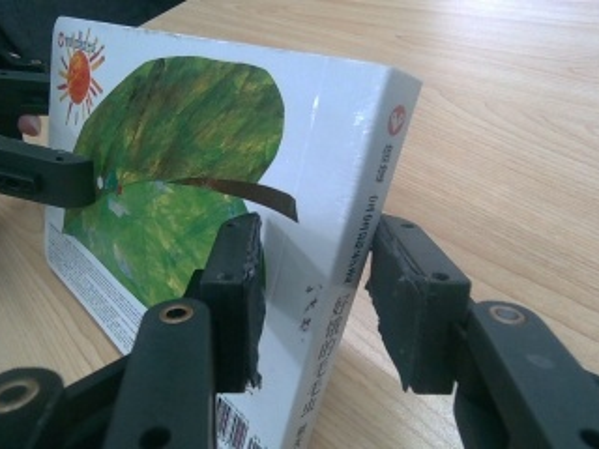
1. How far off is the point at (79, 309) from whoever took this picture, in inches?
approx. 7.9 in
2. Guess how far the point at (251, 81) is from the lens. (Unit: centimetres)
approx. 9.2 cm
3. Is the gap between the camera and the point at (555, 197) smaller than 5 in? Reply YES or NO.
NO
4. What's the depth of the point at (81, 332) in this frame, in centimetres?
approx. 19.0 cm
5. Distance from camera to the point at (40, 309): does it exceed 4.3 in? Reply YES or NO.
YES
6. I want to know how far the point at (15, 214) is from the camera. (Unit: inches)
approx. 10.6 in
